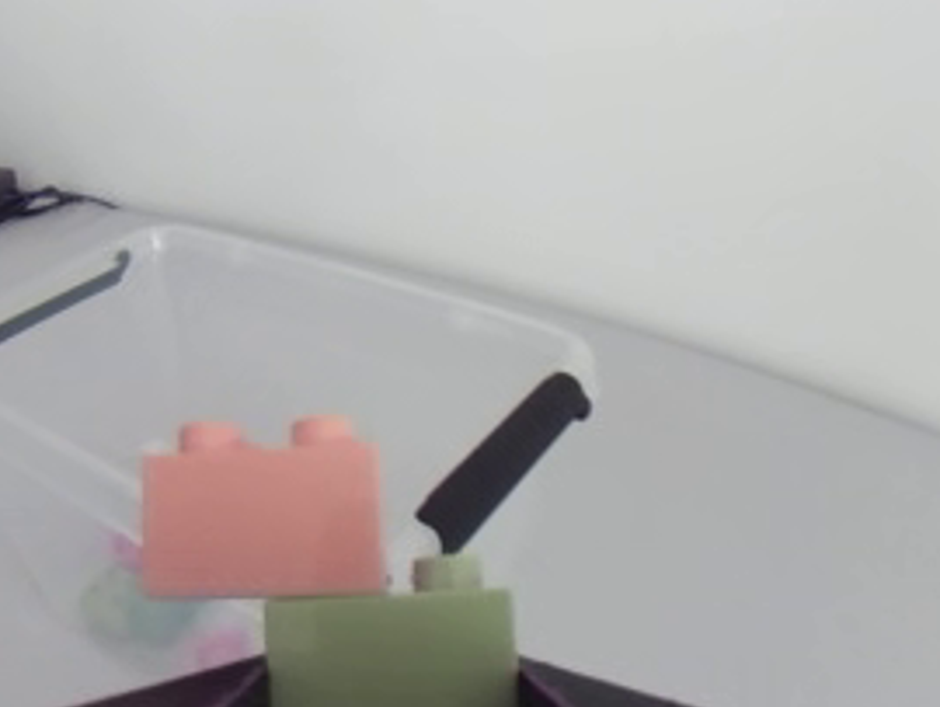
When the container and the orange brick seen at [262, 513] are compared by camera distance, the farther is the container.
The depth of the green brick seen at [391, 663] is 4 inches.
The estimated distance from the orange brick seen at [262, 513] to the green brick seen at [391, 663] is 1 inch.
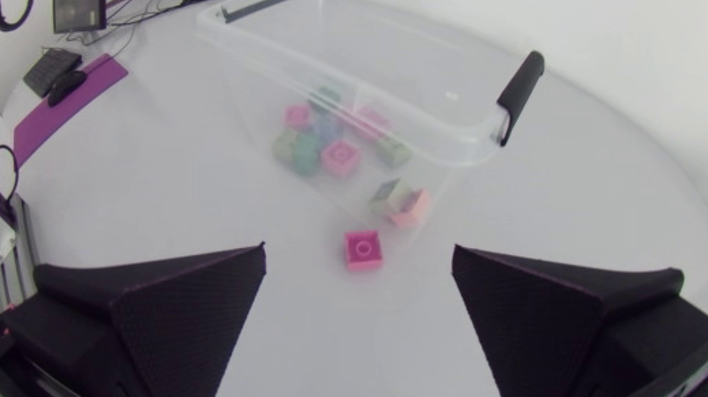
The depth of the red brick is 11 inches.
